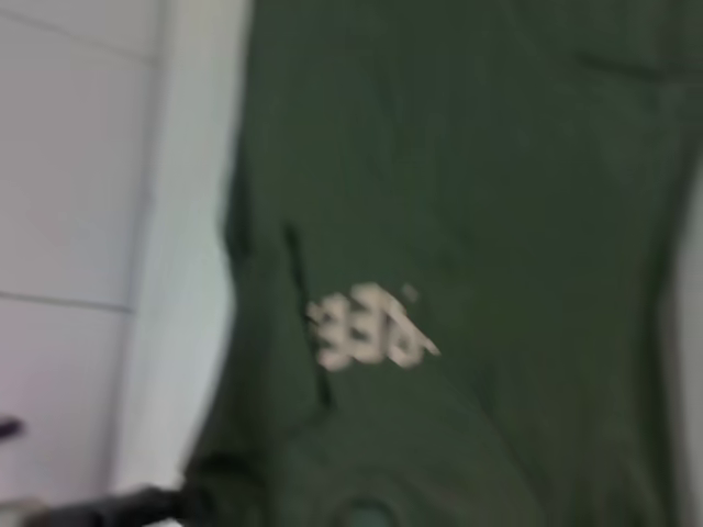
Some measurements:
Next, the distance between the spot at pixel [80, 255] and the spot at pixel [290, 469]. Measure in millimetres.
558mm
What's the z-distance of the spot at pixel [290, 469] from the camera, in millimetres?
520mm
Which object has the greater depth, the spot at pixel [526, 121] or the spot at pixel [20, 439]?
the spot at pixel [20, 439]
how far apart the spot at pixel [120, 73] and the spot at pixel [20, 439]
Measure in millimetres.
538mm
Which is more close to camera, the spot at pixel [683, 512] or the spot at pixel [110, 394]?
the spot at pixel [683, 512]
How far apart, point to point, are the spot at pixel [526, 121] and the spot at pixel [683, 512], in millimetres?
215mm
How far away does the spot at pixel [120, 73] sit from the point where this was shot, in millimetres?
1005mm
